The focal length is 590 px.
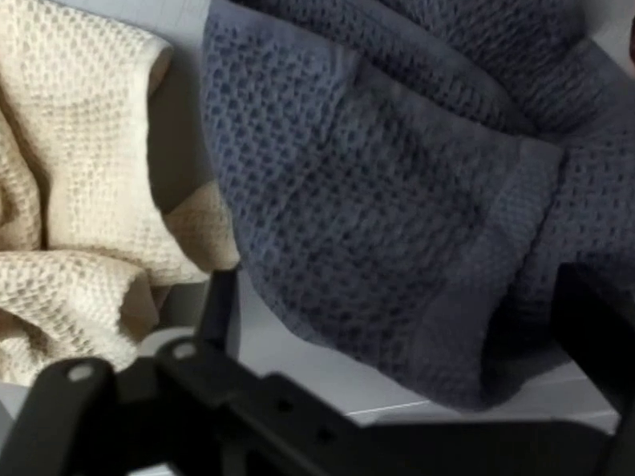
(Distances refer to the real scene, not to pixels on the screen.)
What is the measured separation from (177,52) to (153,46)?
0.086ft

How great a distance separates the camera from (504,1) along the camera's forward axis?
19.5 centimetres

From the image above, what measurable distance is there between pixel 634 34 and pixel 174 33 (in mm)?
174

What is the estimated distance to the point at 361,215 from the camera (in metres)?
0.170

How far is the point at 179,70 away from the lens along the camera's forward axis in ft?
0.803

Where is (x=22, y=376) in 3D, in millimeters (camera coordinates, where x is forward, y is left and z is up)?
(324, 167, -78)

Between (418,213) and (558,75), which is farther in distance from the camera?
(558,75)

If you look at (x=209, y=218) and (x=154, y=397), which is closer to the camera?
(x=154, y=397)

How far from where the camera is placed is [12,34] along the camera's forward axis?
0.235 meters

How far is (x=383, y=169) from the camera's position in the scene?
17.0 centimetres

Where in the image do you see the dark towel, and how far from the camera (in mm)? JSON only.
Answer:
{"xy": [378, 181], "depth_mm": 170}

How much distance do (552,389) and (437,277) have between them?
0.149m

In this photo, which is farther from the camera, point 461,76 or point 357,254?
point 461,76

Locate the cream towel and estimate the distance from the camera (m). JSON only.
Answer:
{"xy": [2, 165], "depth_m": 0.244}

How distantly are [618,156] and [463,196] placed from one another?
43 mm

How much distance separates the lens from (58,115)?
239mm

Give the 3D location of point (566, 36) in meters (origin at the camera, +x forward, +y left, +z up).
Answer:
(0.207, -0.086, 0.070)

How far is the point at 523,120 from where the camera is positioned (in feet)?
0.711

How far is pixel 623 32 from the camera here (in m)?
0.215
